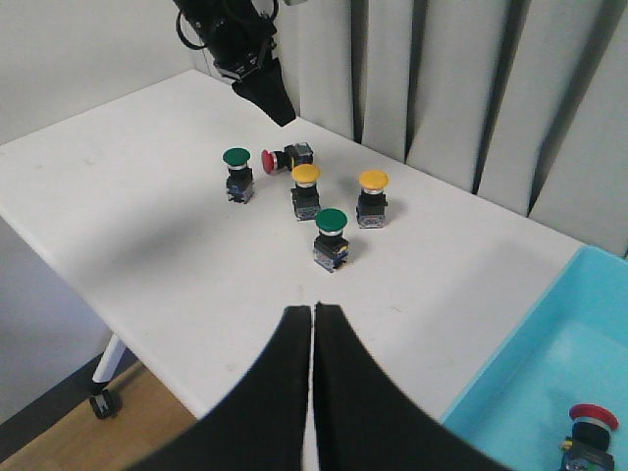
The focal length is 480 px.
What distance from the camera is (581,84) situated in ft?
1.789

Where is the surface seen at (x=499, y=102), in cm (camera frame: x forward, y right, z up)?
(62.7, 24.4, 15.7)

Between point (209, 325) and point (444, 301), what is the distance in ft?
0.907

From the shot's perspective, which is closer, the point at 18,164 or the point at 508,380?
the point at 508,380

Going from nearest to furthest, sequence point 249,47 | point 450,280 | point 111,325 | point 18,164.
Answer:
point 249,47 < point 111,325 < point 450,280 < point 18,164

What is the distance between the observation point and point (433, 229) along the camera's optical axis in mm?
670

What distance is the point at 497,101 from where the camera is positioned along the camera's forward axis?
24.82 inches

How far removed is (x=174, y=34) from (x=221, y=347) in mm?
707

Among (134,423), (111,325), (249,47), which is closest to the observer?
(249,47)

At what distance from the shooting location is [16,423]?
3.635 feet

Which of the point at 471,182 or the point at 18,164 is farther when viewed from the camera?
the point at 18,164

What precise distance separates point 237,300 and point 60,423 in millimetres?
931

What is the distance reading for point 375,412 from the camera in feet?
0.230

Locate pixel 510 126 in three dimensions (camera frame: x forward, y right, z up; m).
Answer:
(0.610, 0.251, 0.123)

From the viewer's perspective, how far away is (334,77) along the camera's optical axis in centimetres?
78.3

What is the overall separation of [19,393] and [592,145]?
1.186 metres

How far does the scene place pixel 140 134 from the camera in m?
0.855

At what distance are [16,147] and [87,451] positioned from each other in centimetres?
76.0

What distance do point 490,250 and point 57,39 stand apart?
76.1cm

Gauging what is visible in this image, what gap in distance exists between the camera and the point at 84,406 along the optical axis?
125.3 centimetres

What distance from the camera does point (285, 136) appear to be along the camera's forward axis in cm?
84.7

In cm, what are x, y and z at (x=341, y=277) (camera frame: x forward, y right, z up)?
(60.7, 3.9, -6.7)

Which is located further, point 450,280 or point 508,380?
point 450,280
